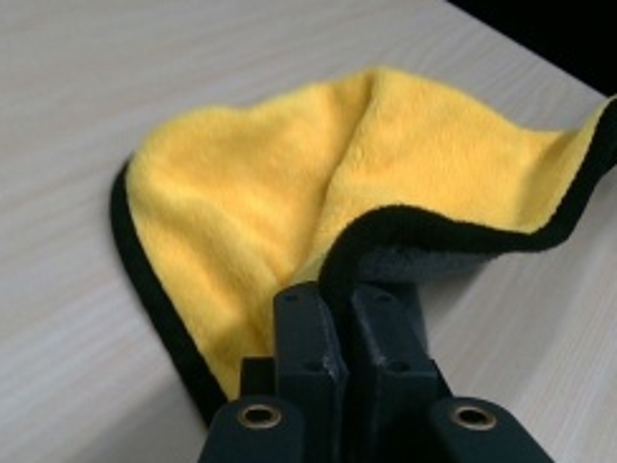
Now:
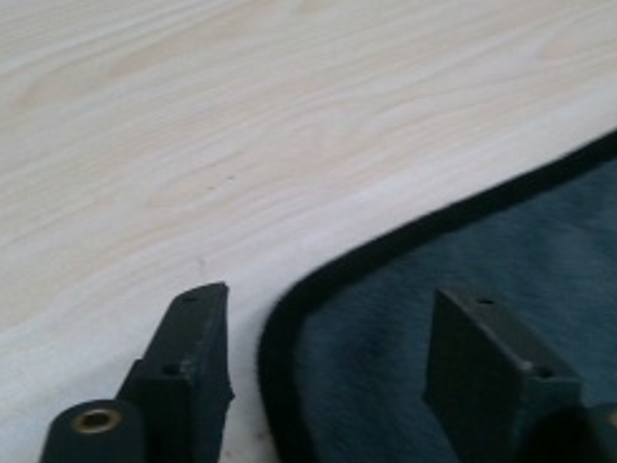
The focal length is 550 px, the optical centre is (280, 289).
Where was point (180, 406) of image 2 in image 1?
on the gripper
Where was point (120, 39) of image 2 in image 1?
out of view
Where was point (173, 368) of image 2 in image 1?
on the gripper
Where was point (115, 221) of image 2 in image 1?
out of view
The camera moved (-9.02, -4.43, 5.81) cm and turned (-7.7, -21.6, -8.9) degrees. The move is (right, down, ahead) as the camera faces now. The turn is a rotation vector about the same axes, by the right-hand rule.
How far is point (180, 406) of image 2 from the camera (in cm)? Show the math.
Same point in image 1: it moves with the camera, so can't triangulate
Depth by eye ≈ 7.4 cm
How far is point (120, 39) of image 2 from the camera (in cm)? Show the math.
Same point in image 1: out of view, so can't triangulate
Depth by eye ≈ 21.2 cm
